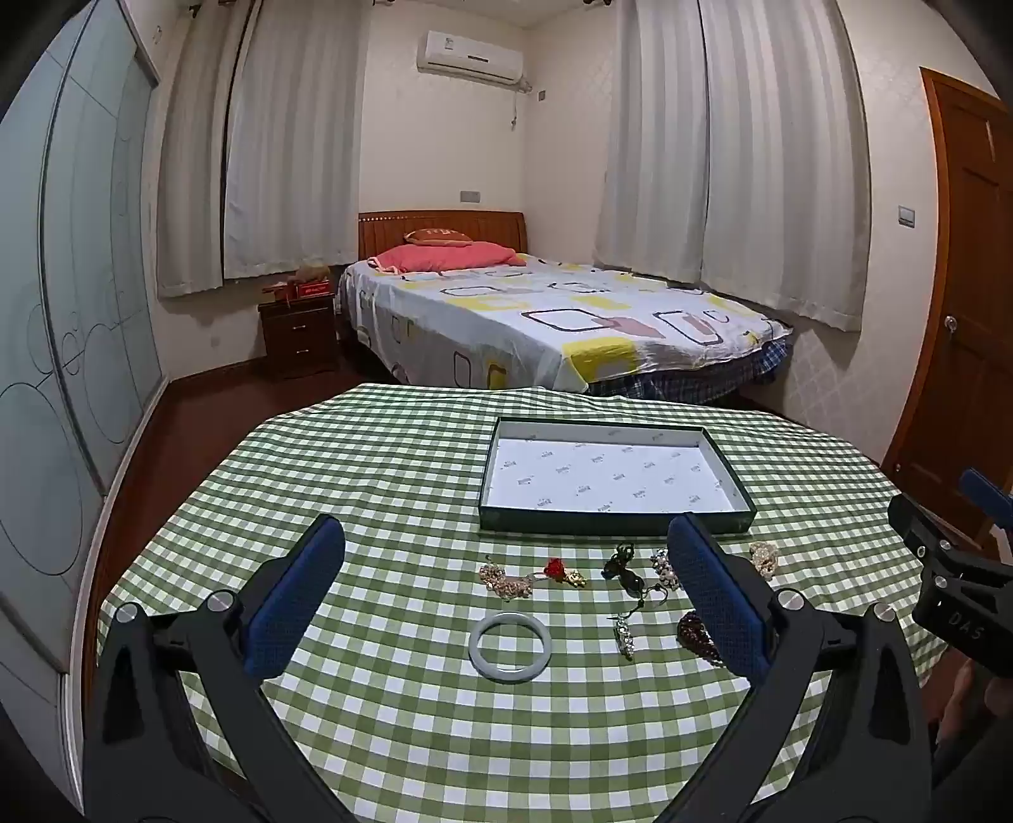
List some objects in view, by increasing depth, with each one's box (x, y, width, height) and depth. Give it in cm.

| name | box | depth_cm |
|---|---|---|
| bed | [100, 385, 843, 438] | 23.4 |
| silver brooch | [610, 616, 24, 45] | 28.6 |
| shallow rectangular box | [479, 418, 277, 118] | 50.9 |
| bed | [340, 211, 451, 192] | 95.1 |
| grey curtain | [595, 0, 112, 281] | 192.2 |
| brown wooden nightstand | [258, 295, 80, 82] | 202.7 |
| red pillow | [370, 241, 155, 32] | 215.0 |

